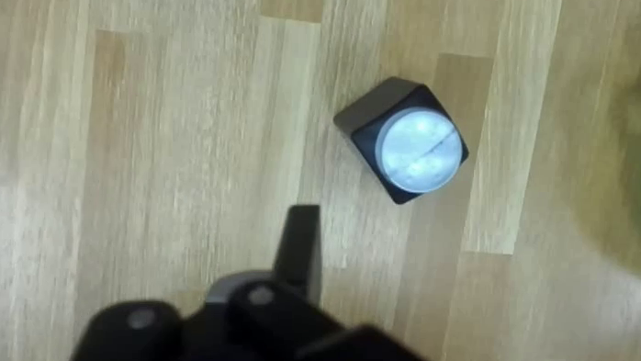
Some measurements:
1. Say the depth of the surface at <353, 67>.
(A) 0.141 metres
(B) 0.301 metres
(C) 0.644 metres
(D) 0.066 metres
(B) 0.301 metres
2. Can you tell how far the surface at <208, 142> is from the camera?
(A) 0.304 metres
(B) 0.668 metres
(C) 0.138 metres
(A) 0.304 metres
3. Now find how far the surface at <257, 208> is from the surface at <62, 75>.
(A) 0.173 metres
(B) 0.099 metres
(B) 0.099 metres
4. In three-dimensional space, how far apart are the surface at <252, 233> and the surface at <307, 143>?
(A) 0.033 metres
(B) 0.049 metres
(B) 0.049 metres
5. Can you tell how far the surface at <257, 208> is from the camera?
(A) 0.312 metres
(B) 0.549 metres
(A) 0.312 metres
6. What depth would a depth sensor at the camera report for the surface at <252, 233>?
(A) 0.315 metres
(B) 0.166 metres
(A) 0.315 metres
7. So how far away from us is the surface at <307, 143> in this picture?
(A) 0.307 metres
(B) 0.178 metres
(A) 0.307 metres
